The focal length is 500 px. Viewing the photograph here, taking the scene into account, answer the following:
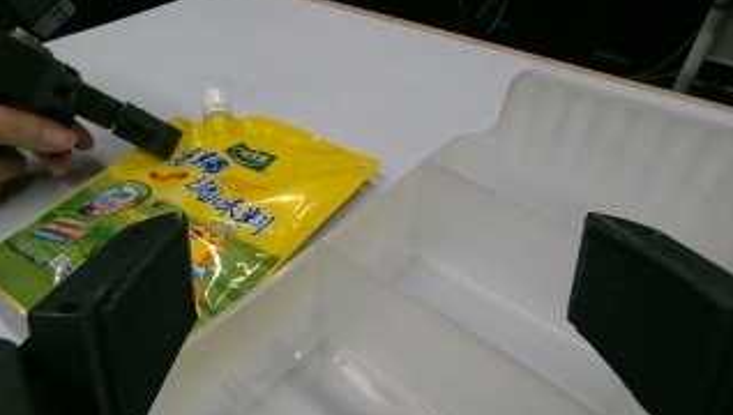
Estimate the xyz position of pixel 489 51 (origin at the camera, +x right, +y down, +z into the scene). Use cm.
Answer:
(11.9, -15.1, 49.7)

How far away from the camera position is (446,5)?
5.179ft

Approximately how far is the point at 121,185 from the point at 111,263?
25.6 cm

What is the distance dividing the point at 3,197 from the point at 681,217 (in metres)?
0.40

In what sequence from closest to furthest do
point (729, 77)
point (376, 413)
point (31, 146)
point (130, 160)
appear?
point (376, 413) → point (31, 146) → point (130, 160) → point (729, 77)

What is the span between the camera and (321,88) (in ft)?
1.44

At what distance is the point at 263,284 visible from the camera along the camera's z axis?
0.20 meters

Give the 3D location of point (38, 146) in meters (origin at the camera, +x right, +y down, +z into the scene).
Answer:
(-0.196, -0.037, 0.287)

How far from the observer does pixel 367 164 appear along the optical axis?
325mm

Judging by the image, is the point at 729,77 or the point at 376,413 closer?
the point at 376,413

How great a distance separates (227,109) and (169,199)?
0.10 metres

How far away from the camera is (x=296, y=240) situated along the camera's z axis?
27.7 centimetres

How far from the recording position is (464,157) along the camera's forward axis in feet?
0.91

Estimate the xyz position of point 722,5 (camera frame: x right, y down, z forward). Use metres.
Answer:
(0.914, -0.519, 1.351)

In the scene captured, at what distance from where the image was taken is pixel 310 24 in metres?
0.56

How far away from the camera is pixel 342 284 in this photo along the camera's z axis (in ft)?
0.67

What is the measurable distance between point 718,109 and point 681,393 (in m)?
0.43

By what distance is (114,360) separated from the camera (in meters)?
0.07

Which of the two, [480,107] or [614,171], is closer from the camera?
[614,171]

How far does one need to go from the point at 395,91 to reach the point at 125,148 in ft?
0.73

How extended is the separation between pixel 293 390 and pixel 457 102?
11.09 inches

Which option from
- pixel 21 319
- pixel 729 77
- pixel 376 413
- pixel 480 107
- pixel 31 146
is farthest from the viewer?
pixel 729 77
